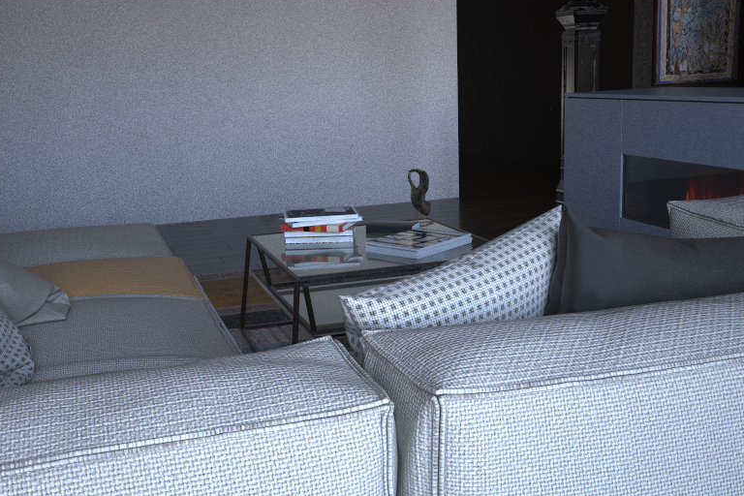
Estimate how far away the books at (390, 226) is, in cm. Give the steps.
Edges: (366, 226), (415, 224)
Physical span: about 18.8 cm
Span in pixels = sqrt((415 - 366)^2 + (226 - 224)^2) = 49 px
Focal length: about 860 px
Distance = focal length * physical span / span in pixels = 860 * 18.8 / 49 = 330.0 cm
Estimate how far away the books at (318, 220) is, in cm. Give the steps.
Edges: (284, 220), (362, 220)
Physical span: about 28.9 cm
Span in pixels = 362 - 284 = 78 px
Distance = focal length * physical span / span in pixels = 860 * 28.9 / 78 = 318.6 cm
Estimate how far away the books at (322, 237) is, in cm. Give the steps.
Edges: (285, 238), (354, 236)
Physical span: about 25.6 cm
Span in pixels = sqrt((354 - 285)^2 + (238 - 236)^2) = 69 px
Distance = focal length * physical span / span in pixels = 860 * 25.6 / 69 = 319.1 cm
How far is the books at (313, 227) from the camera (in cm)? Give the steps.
Edges: (279, 227), (353, 226)
Physical span: about 26.9 cm
Span in pixels = sqrt((353 - 279)^2 + (227 - 226)^2) = 74 px
Distance = focal length * physical span / span in pixels = 860 * 26.9 / 74 = 312.6 cm
